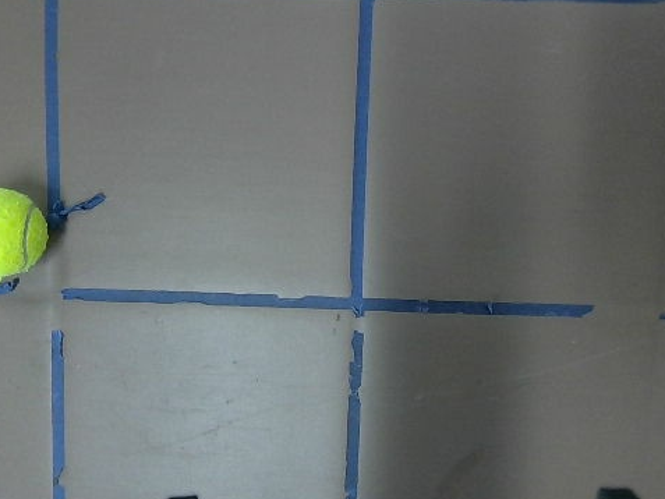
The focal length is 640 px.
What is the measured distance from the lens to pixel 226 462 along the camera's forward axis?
0.523 m

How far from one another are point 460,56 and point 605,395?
28.9 centimetres

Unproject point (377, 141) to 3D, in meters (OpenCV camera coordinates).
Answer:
(0.034, -0.083, 0.499)

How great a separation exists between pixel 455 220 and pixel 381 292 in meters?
0.080

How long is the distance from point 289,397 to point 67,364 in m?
0.181

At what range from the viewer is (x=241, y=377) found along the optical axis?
51.7 centimetres

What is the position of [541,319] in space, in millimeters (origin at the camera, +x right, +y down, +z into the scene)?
(165, 55, 503)

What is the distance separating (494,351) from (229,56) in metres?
0.308

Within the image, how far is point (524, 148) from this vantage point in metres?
0.494

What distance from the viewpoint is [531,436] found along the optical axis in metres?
0.510

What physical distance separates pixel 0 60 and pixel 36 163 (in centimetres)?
8.2

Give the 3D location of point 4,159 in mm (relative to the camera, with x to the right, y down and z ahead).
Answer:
(-256, -70, 512)

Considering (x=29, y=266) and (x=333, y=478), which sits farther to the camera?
(x=333, y=478)

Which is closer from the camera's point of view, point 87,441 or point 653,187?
point 653,187

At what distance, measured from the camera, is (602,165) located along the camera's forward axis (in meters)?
0.493

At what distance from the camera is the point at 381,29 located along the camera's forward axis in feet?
1.617

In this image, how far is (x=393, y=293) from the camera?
0.507 metres

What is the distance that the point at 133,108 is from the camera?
505mm

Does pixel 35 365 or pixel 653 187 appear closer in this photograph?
pixel 653 187

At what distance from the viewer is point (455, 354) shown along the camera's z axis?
1.667 ft

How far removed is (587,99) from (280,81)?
23.4cm
